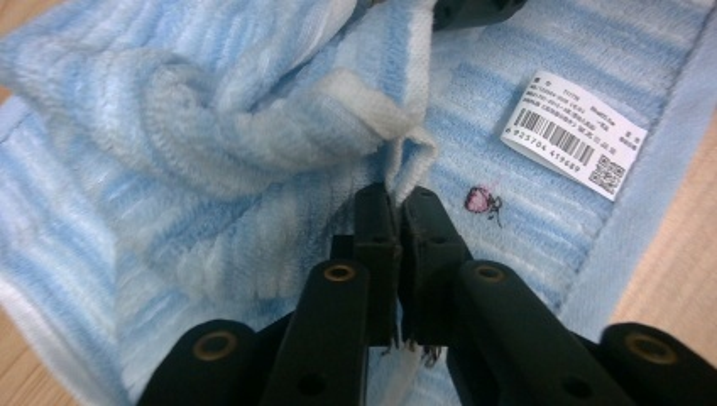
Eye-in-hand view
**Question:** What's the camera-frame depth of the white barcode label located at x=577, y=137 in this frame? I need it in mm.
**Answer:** I'd estimate 110 millimeters.

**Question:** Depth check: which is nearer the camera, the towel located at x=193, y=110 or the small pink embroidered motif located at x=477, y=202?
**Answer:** The towel, I think.

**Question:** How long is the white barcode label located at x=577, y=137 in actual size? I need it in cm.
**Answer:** Looks like 4.2 centimeters.

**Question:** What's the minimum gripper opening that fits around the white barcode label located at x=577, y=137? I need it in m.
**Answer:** Something like 0.027 meters.

